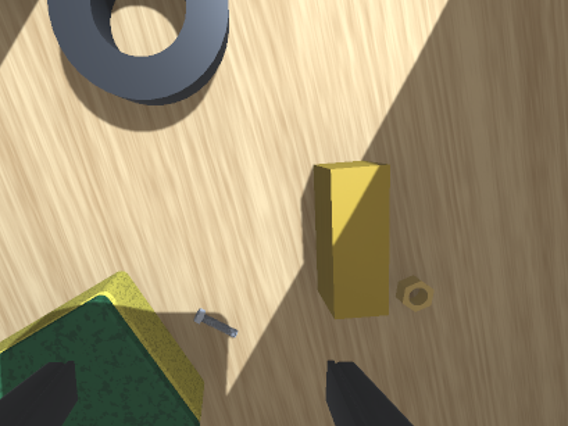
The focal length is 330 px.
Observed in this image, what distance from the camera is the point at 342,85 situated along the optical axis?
0.139 metres

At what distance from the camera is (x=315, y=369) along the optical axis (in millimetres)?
166

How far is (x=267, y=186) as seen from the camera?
14.3 centimetres

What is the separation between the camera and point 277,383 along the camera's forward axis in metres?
0.164

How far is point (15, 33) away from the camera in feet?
0.374

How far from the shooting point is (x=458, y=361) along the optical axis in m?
0.176

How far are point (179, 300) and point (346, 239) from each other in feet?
0.260

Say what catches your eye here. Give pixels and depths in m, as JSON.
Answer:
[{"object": "sponge", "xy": [110, 412], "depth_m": 0.121}, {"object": "block", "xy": [353, 237], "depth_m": 0.127}, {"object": "nut", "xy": [420, 297], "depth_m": 0.162}, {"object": "bolt", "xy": [214, 324], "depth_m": 0.148}]

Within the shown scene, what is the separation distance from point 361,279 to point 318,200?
1.37 inches

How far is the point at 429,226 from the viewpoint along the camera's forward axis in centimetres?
15.9

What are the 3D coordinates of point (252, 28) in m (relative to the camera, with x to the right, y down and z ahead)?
(-0.013, -0.073, 0.129)

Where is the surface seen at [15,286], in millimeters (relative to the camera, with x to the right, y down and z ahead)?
(-120, 33, 134)

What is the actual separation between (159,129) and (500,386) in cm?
20.3

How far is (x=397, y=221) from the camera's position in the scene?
156 mm
